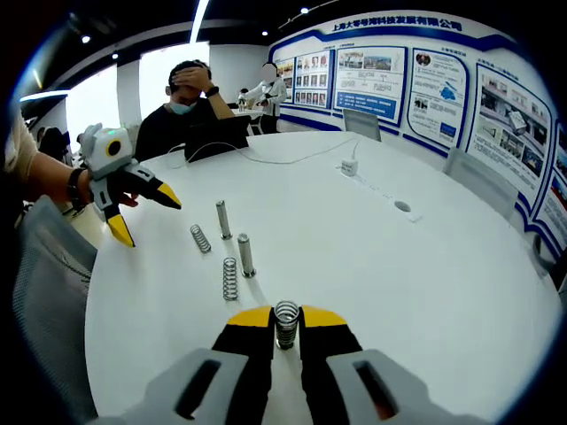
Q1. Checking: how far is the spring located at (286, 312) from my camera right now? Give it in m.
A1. 0.113 m

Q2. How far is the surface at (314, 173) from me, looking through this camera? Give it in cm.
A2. 45.1 cm

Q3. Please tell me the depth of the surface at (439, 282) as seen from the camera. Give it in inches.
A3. 7.5 in

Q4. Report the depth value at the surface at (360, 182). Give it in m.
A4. 0.422 m

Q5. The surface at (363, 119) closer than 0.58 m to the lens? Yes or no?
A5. no

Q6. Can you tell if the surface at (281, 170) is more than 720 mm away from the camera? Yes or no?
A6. no

